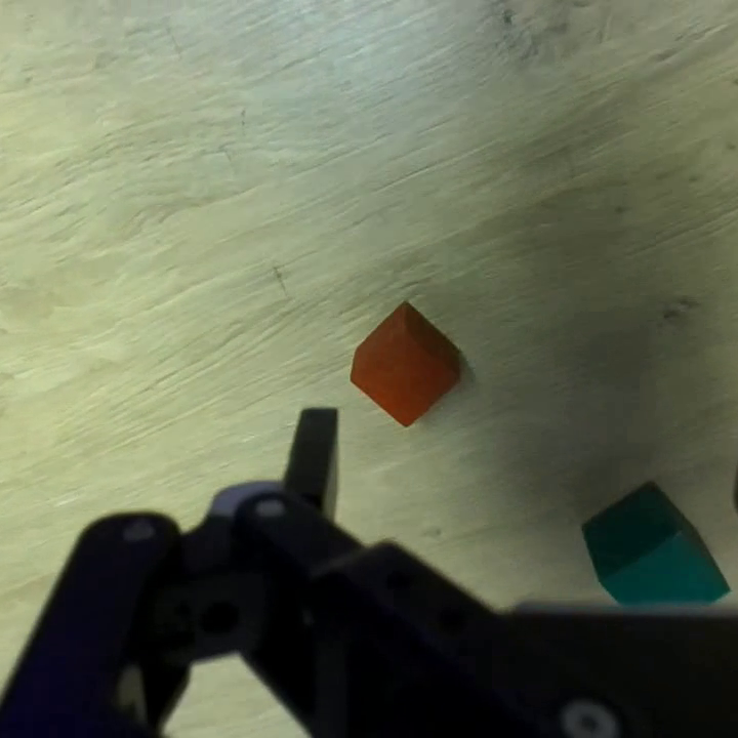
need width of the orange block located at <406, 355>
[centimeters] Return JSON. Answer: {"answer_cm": 5.0}
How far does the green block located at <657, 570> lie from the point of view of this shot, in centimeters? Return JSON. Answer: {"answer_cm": 39.0}
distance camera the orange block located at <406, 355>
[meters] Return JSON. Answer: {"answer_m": 0.362}
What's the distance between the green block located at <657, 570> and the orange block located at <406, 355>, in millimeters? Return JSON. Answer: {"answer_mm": 174}
